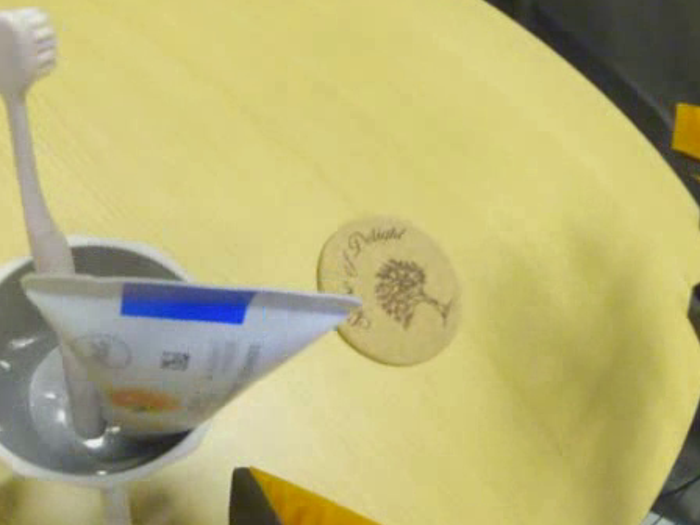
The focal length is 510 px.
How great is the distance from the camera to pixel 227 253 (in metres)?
0.287

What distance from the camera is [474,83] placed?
50.3cm

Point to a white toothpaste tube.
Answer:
(189, 347)

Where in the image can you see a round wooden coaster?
(391, 269)

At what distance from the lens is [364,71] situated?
42.5cm

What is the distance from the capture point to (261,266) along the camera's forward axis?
292 millimetres

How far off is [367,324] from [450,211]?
0.136m

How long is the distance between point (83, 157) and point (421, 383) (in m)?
0.264

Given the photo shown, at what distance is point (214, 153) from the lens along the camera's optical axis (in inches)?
12.37

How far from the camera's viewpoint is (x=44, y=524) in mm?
176

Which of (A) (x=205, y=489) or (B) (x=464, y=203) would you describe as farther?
(B) (x=464, y=203)

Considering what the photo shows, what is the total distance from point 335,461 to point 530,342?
0.614ft

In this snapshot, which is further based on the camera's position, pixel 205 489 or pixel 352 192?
pixel 352 192

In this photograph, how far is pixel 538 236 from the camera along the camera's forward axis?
429mm

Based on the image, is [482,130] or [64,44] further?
[482,130]

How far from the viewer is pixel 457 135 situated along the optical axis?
0.437m

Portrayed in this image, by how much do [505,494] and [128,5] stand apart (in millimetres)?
510

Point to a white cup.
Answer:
(17, 369)

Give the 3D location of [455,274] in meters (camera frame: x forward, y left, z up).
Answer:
(0.361, -0.078, -0.009)

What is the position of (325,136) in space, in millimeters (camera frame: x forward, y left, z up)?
(363, 13, 103)

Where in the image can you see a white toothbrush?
[16,55]
